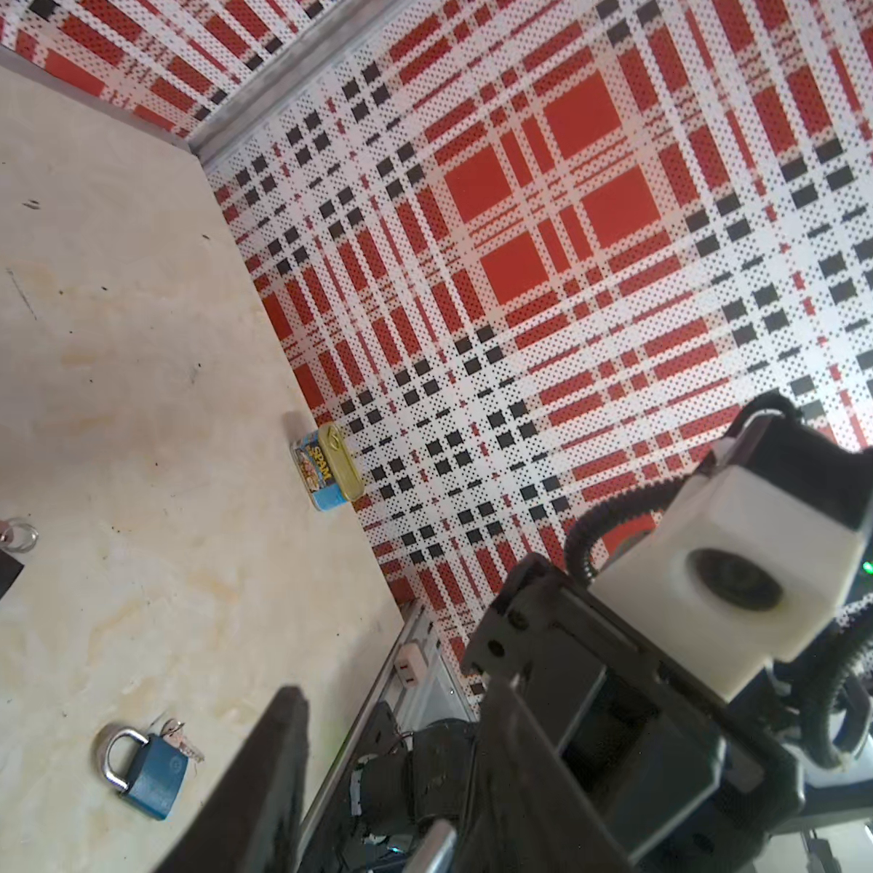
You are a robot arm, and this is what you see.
<question>Is a small leftward camera yaw a good way to centre the blue padlock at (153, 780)?</question>
<answer>yes</answer>
<question>Which side should I shove the blue padlock from, left or right, so it slides out of the frame across the more distant side edge?</question>
<answer>left</answer>
